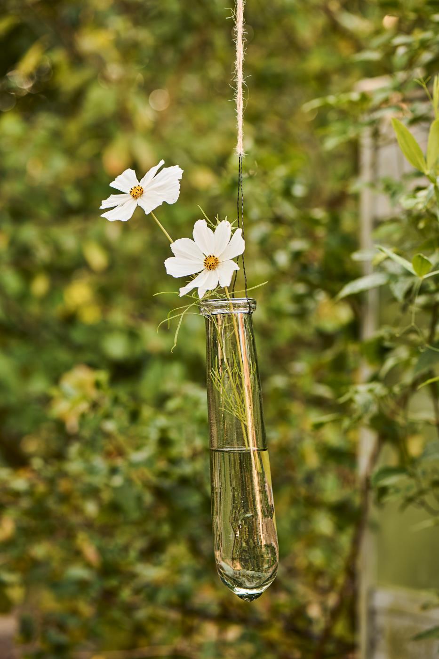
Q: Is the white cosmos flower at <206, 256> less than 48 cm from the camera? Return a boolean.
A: false
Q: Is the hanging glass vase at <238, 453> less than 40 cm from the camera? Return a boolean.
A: false
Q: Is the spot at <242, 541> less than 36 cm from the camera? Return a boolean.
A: false
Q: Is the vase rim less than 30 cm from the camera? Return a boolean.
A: false
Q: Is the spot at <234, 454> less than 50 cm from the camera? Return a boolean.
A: false
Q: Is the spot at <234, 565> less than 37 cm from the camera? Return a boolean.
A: false
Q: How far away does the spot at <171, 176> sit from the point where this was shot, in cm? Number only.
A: 79
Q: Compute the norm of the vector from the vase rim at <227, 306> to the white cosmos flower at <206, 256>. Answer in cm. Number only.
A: 4
